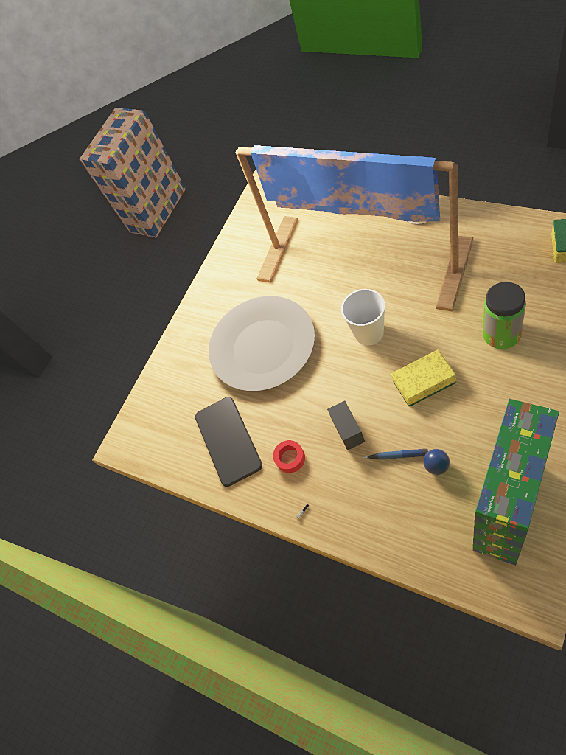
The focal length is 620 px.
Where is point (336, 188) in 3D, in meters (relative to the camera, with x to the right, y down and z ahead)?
(0.087, -0.309, 1.021)

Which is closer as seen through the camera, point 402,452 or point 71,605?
point 71,605

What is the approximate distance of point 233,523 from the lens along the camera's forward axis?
74.94 inches

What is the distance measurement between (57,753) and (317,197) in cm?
164.1

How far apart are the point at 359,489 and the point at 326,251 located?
490 millimetres

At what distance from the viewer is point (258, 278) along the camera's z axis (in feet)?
4.028

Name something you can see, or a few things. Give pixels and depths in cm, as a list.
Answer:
- sponge [424,377]: 102.0 cm

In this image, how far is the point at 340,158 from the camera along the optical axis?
0.965 m

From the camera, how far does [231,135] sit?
9.006ft

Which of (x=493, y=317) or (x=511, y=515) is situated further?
(x=493, y=317)

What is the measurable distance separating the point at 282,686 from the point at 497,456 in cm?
37.1

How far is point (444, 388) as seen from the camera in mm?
1031

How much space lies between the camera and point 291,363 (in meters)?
1.117

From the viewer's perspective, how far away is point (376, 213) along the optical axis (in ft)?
3.544

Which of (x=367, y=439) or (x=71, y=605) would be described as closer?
(x=71, y=605)

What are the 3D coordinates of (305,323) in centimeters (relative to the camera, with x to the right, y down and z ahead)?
(4.1, -9.9, 114.2)

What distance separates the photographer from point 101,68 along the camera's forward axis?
9.630ft

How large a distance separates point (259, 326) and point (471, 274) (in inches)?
15.63
